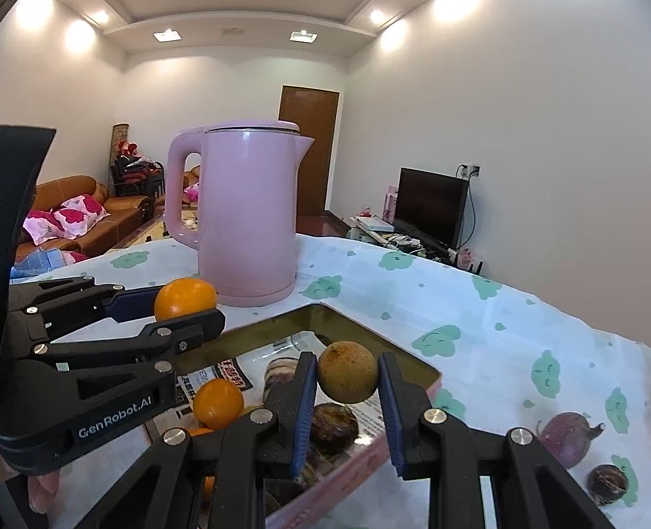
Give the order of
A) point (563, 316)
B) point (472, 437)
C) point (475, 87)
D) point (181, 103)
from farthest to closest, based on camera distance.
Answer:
1. point (181, 103)
2. point (475, 87)
3. point (563, 316)
4. point (472, 437)

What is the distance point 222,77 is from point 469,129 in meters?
3.599

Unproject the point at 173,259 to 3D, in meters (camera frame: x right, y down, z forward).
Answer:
(-0.250, -0.013, 0.430)

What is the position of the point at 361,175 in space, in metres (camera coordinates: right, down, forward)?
(0.410, -1.045, 3.272)

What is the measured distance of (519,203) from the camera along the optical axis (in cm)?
126.5

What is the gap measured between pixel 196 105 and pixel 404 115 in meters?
2.981

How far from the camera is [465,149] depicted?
165.6 centimetres

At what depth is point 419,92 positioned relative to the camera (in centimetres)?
211.8

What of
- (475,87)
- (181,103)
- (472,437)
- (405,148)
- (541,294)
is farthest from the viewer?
(181,103)

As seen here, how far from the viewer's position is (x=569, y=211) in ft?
3.180

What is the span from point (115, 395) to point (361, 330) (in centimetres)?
21.5

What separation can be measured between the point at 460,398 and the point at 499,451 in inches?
7.88

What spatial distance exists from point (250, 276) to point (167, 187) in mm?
177

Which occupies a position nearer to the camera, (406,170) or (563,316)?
(563,316)

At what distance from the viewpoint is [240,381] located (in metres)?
0.227

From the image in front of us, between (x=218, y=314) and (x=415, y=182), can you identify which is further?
(x=415, y=182)

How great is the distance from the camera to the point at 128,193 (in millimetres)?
3133

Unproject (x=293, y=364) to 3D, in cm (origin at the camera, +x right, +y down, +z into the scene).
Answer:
(-2.5, 7.5, 20.8)

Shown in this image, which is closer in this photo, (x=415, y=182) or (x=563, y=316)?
(x=563, y=316)

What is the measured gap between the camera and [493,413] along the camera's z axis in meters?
0.207

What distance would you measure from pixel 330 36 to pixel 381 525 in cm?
443.1

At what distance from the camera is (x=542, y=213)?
1.130 meters

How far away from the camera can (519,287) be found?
4.155ft
